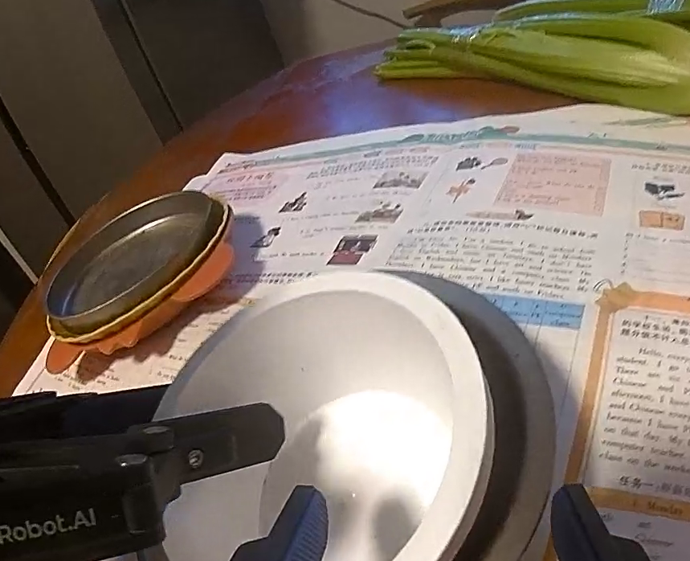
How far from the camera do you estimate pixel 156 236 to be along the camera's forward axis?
0.353 metres

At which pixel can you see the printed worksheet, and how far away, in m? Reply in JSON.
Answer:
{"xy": [689, 224], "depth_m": 0.207}

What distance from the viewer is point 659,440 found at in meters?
0.137

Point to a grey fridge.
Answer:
(6,30)

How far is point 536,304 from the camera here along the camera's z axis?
0.671 feet

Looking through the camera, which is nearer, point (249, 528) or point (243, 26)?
point (249, 528)

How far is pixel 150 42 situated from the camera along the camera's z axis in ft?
3.198

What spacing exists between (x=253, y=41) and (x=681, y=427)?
149.4 cm

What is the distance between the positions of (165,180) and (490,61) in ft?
1.264

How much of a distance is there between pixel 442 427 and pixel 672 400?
8.9 cm

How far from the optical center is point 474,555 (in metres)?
0.092

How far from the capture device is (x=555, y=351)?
0.181 m

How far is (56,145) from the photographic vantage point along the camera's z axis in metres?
1.102

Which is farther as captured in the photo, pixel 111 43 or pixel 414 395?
pixel 111 43

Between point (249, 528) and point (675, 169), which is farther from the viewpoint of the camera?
point (675, 169)

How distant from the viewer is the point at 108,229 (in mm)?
370

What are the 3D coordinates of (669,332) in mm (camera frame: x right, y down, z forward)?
(129, 17, 166)

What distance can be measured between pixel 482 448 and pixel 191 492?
3.95 inches

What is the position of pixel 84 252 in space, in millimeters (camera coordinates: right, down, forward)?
(-211, -30, 359)

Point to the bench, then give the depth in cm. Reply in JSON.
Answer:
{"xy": [320, 87], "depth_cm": 63.6}
